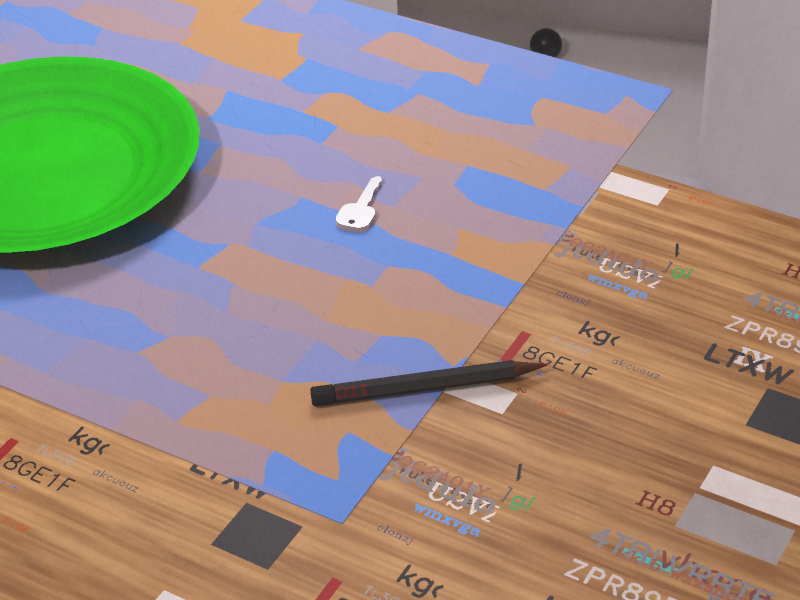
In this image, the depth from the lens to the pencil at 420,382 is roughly 0.898 m.
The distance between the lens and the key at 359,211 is 1.011 m.
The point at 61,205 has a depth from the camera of 1.025 m.
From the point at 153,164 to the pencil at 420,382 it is 0.243 m.
